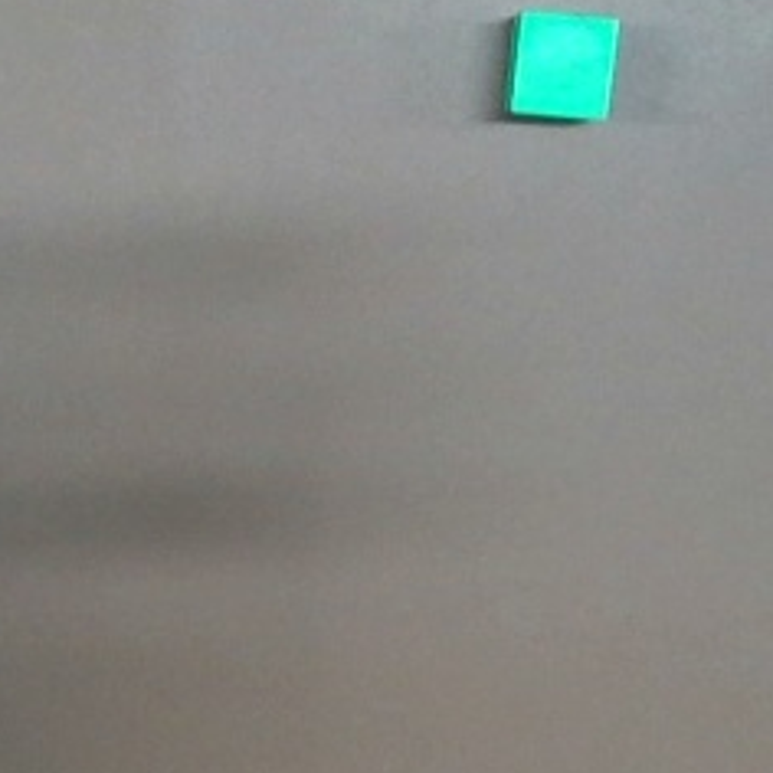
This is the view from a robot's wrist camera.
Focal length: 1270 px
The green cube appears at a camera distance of 45.9 cm.
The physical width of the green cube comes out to 3.7 cm.
